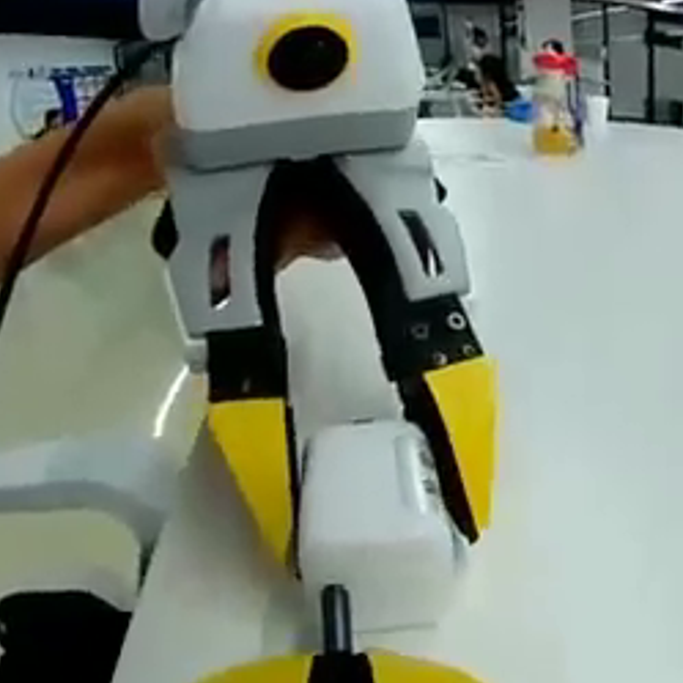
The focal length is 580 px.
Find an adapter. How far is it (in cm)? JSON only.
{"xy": [377, 517], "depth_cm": 13.3}
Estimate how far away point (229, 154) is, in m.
0.172
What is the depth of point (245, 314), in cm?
16.4
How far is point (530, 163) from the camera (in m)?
0.738
